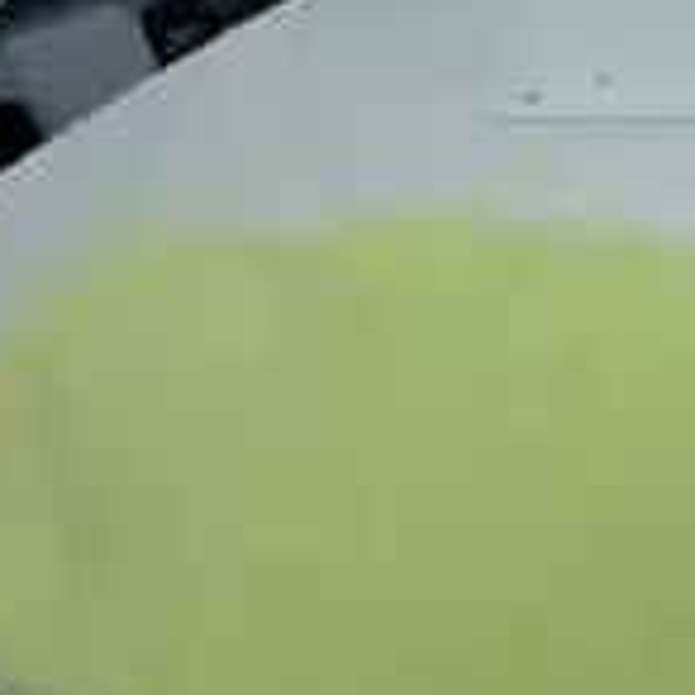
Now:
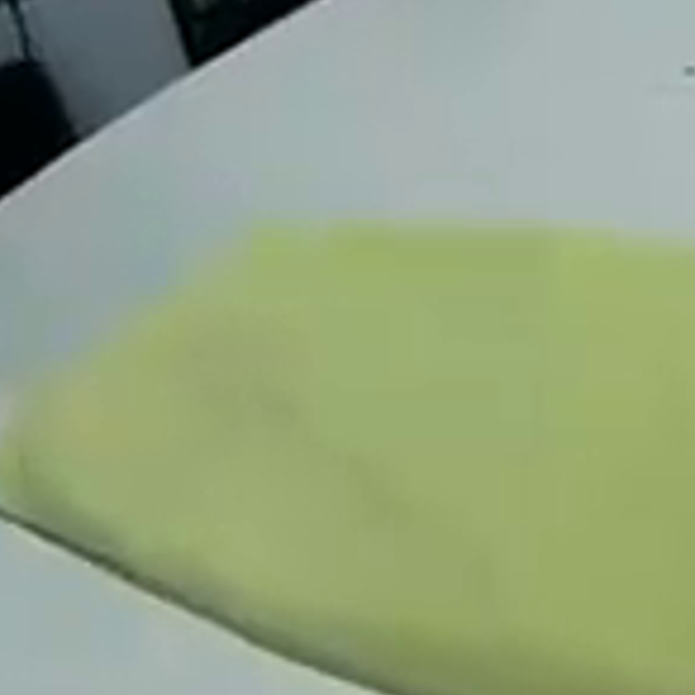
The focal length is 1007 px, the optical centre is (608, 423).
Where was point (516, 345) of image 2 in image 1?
[174, 493]
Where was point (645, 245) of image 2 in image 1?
[377, 342]
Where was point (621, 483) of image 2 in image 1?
out of view
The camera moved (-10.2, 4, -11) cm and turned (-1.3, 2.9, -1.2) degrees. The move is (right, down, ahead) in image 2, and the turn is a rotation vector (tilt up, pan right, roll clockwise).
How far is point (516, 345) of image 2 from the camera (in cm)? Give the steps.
Same point in image 1: (174, 493)
Lens distortion: too large to triangulate
Estimated depth ≈ 36.9 cm
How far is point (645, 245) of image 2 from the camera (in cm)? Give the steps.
Same point in image 1: (377, 342)
Lens distortion: small
Corrected for the turn = (377, 342) rotated by (1.3, -2.9, 1.2) degrees = (324, 312)
Disparity in x = 324 - 645 = -321 px
Pixels from centre = 324 - 608 = -284 px
Depth = (focal length * move right - pixels from centre * move ahead) / disparity = (1007 * (-10.2) - (-284) * (-11)) / (-321) = (-10271.4 - 3124) / (-321) = -13395.4 / (-321) = 41.7 cm
